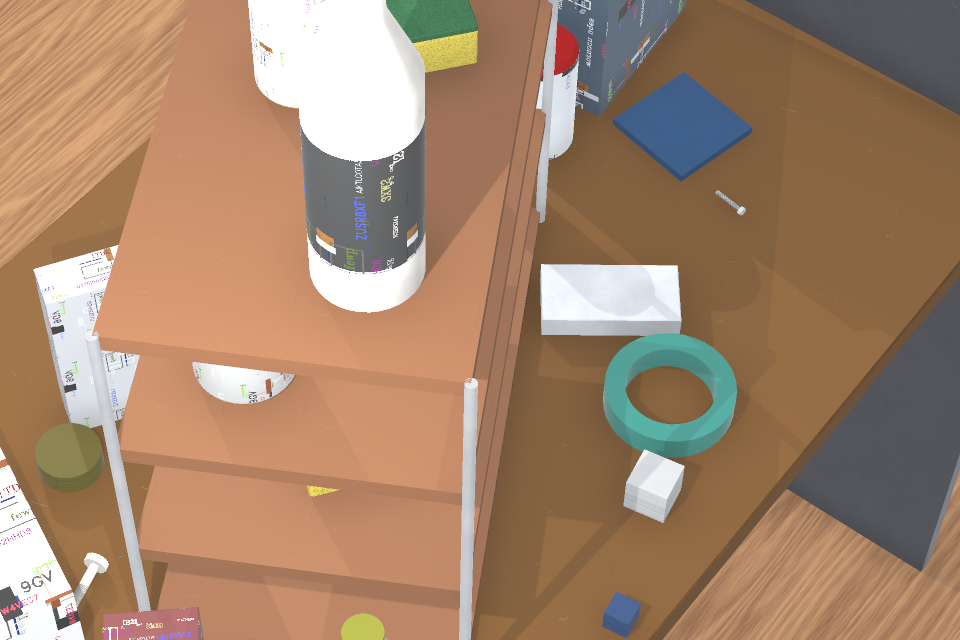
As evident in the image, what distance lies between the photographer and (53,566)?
5.588 feet

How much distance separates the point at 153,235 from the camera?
1.555 meters

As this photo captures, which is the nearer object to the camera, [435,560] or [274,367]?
[274,367]

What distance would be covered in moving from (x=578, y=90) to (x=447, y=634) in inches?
22.51

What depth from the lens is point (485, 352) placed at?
166.4cm

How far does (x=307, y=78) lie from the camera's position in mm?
1377

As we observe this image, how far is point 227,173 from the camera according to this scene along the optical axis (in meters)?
1.588

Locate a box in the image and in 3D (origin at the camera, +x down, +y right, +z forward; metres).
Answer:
(609,299), at (-0.017, 0.110, 2.012)

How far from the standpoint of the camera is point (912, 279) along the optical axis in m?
2.060

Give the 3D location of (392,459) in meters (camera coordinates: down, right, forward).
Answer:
(0.095, -0.060, 1.609)

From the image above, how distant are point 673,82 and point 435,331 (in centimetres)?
73.8

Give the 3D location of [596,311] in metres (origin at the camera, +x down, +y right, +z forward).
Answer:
(-0.007, 0.099, 2.004)

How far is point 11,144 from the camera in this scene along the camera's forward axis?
10.111ft

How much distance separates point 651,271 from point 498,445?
22.0 cm

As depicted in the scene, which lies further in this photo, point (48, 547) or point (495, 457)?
point (495, 457)

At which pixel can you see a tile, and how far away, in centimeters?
[682,126], 215.1 centimeters

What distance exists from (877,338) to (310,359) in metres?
0.689

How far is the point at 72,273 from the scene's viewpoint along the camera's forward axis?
1822 mm

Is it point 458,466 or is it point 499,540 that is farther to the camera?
point 499,540
